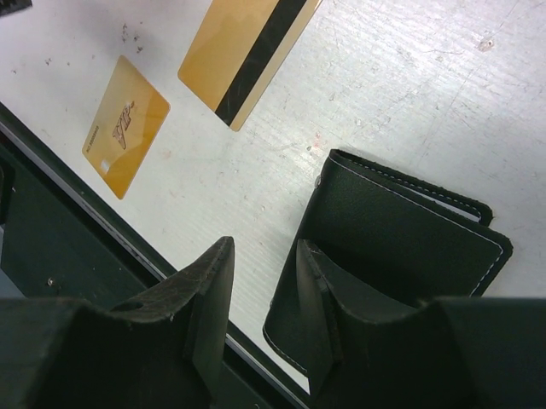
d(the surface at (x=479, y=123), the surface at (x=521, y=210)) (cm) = 4
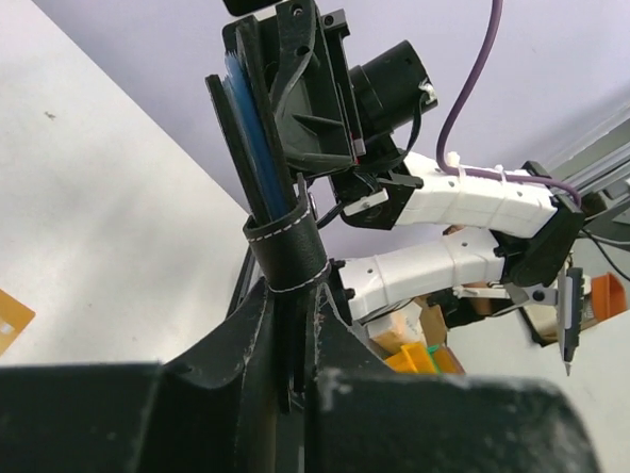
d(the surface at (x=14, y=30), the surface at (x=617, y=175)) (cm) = 90
